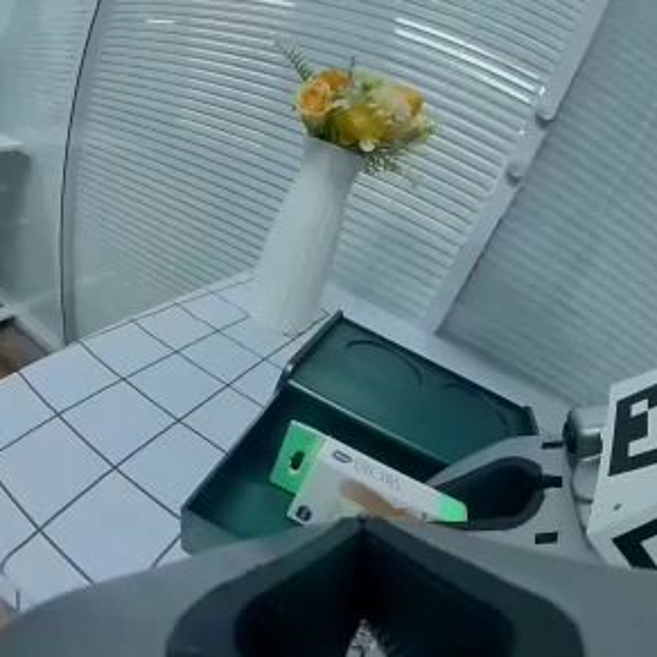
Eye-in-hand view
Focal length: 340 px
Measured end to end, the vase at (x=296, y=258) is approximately 229mm.
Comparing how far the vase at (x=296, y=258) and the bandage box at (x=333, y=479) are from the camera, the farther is the vase.
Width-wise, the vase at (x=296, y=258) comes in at 78mm.
